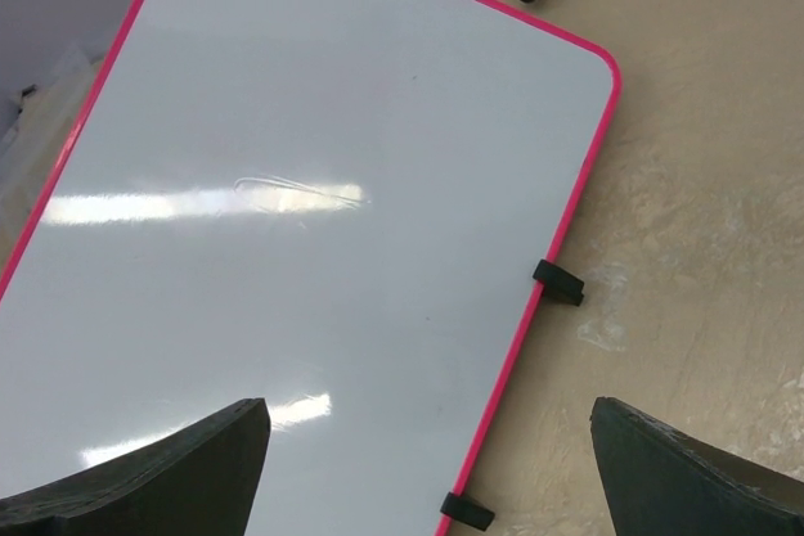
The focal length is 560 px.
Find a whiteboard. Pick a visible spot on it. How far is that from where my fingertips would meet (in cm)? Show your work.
Where the fingertips would meet: pixel (426, 415), depth ≈ 14.8 cm
Whiteboard: pixel (264, 294), depth ≈ 33.1 cm
Forward = object depth - fingertip depth = 33.1 - 14.8 = 18.3 cm
Right of the fingertips ≈ -9.9 cm
Down from the fingertips ≈ -3.9 cm
Total distance = sqrt(forward^2 + right^2 + down^2) = sqrt(18.3^2 + (-9.9)^2 + (-3.9)^2) = 21.2 cm
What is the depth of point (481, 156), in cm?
34.6
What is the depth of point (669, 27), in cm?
38.1
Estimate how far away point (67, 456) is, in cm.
31.8
